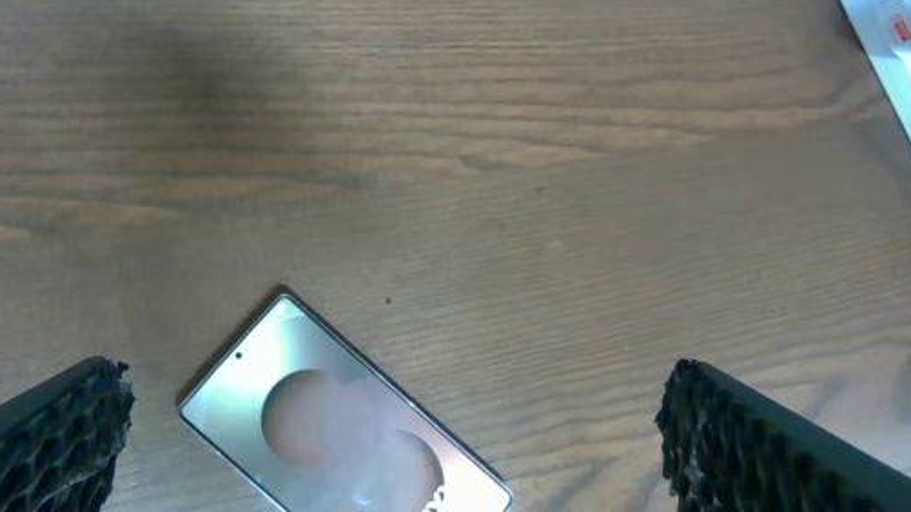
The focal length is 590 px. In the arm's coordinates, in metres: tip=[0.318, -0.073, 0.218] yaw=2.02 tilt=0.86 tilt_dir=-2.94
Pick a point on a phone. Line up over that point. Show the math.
Phone: at (300, 413)
Where the gripper would land: (277, 406)
Offset right in the image ~ 0.011 m
Offset up in the image ~ -0.003 m
Image right, in the arm's axes = (cos(yaw), sin(yaw)) = (cos(2.02), sin(2.02)) = (-0.434, 0.901)
Image up, in the arm's axes = (-sin(yaw), cos(yaw)) = (-0.901, -0.434)
Move = offset right * image right + offset up * image up = 0.011 * (-0.434, 0.901) + (-0.003) * (-0.901, -0.434) = (-0.002, 0.011) m
Goal = tip + move = (0.318, -0.073) + (-0.002, 0.011) = (0.316, -0.062) m
Length of the move = sqrt((-0.002)**2 + 0.011**2) = 0.011 m
Already lined up (within 0.02 m)? 0.011 < 0.02, so yes
